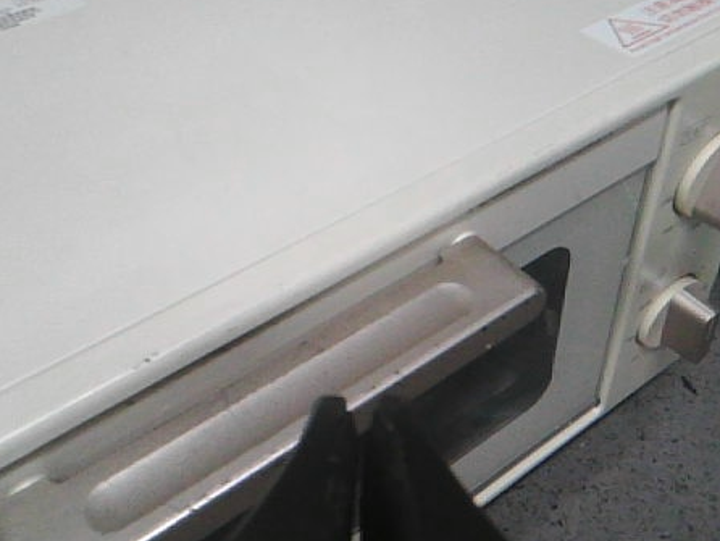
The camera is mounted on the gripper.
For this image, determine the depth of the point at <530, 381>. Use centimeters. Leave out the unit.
29.1

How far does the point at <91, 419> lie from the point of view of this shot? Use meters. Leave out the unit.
0.164

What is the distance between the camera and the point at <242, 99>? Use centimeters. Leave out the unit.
23.3

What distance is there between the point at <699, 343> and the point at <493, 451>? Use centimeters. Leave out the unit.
9.2

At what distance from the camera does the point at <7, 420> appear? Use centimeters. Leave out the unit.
15.8

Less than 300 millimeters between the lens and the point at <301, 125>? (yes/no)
yes

